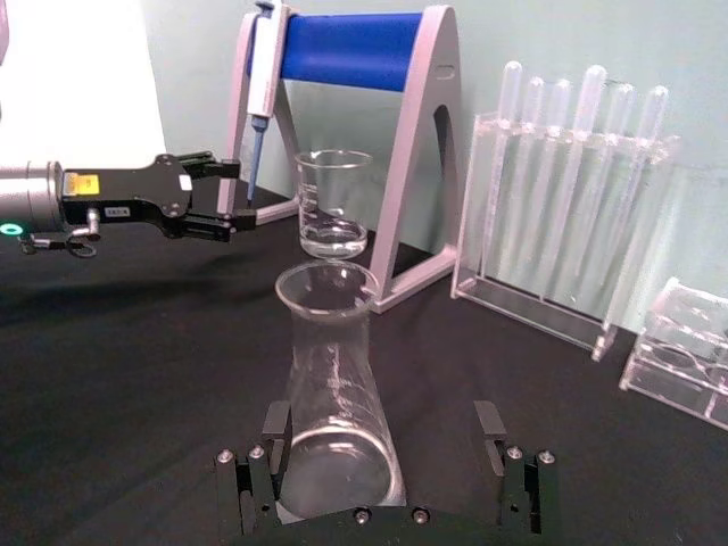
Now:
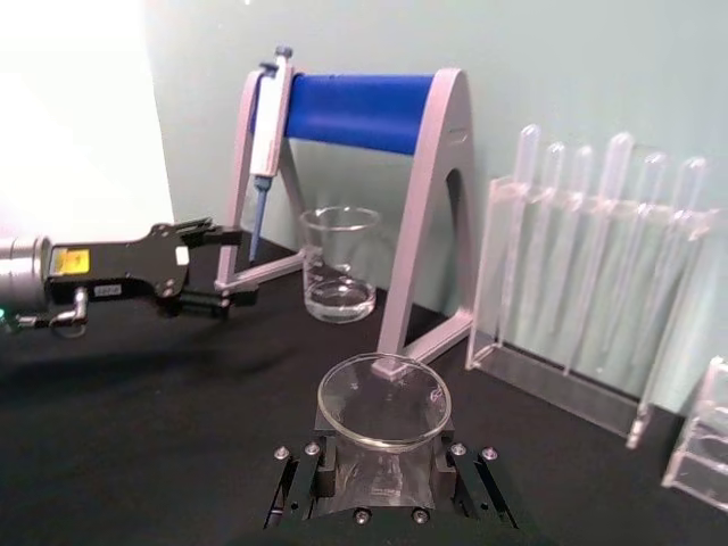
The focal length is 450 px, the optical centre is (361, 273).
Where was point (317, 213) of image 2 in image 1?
[313, 155]
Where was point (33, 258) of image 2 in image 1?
[48, 179]
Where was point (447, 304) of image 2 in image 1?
[434, 244]
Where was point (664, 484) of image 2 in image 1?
[621, 387]
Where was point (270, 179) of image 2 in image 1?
[266, 119]
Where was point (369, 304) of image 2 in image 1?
[360, 244]
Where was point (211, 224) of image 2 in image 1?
[211, 157]
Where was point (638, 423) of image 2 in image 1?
[601, 339]
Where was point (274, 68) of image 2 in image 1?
[270, 8]
